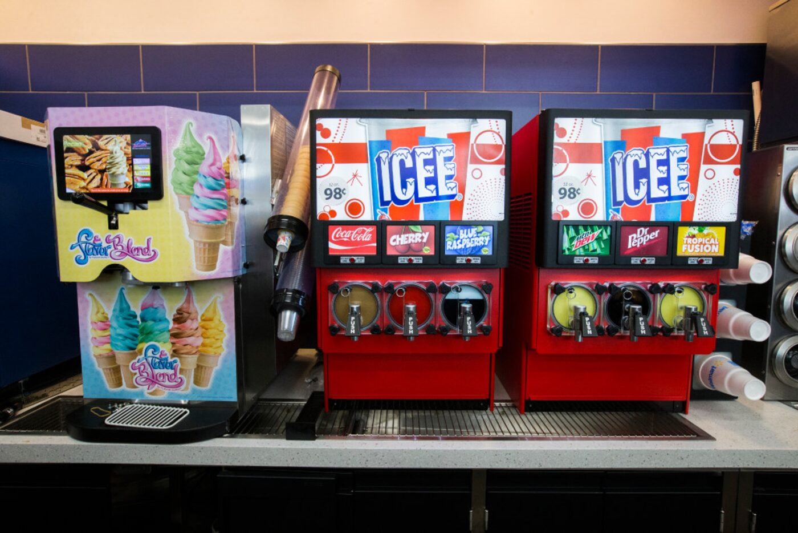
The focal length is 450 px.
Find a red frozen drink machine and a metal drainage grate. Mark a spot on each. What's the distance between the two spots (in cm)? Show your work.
Red frozen drink machine: at (619, 253), depth ≈ 120.8 cm
Metal drainage grate: at (468, 424), depth ≈ 128.6 cm
Gap across the image ≈ 62.3 cm
Depth gap = 128.6 − 120.8 = 7.8 cm
Distance = √(gap across the image² + depth gap²) = √(62.3² + 7.8²) = 62.8 cm
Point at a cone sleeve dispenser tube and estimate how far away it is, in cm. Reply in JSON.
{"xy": [300, 170], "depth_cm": 138.0}
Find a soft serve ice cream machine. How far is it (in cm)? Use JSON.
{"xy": [163, 269], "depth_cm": 117.1}
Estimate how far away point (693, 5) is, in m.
1.857
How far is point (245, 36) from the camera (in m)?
1.866
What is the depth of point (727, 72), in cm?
188.2
